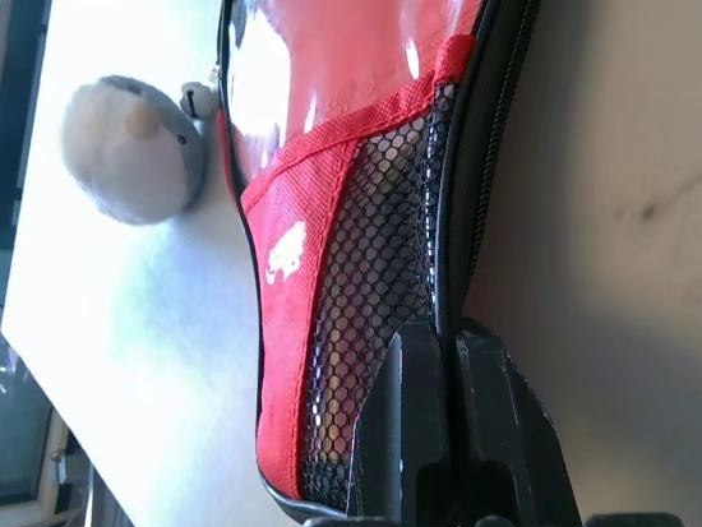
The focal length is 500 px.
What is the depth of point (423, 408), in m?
0.088
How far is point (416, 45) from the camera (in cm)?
14.6
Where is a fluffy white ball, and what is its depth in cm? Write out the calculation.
Position in the image: (133, 146)
Edge pixels: (93, 200), (171, 100)
Size in the image = √((171 - 93)² + (200 - 100)²) = 127 px
Real size ≈ 6.7 cm
Distance from the camera = focal length × real size / size in the image = 500 × 6.7 / 127 = 26.4 cm
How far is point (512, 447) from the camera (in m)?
0.081
